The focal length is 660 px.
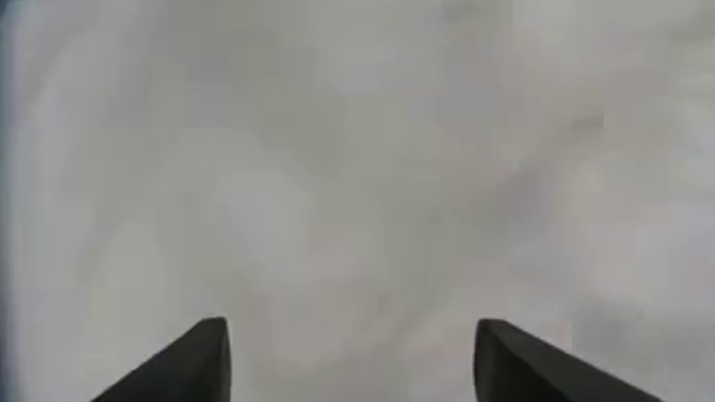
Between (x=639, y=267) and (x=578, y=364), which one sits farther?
(x=639, y=267)

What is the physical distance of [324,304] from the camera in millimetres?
222

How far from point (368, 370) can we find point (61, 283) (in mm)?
125

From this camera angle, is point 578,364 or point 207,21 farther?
point 207,21

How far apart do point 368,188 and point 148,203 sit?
86 mm

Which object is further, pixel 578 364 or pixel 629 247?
pixel 629 247

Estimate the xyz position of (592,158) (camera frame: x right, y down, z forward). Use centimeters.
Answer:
(7.3, -1.3, 21.6)

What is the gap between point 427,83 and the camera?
23.5 cm

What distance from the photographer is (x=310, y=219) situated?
231 millimetres

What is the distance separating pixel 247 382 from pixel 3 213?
0.130 metres

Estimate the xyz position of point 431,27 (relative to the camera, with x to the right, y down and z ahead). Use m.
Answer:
(0.025, -0.061, 0.241)

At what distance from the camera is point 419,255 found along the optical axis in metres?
0.220

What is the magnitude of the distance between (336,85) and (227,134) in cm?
4.5

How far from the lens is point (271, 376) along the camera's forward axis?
21.8 centimetres

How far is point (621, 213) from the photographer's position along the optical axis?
21.0cm

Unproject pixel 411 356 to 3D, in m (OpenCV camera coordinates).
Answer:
(0.017, 0.050, 0.212)

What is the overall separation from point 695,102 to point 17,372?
0.834 feet

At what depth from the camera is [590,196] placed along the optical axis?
21.3 centimetres

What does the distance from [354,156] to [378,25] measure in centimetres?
5.1

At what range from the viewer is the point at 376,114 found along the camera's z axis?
236 mm

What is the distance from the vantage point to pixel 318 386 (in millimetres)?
215
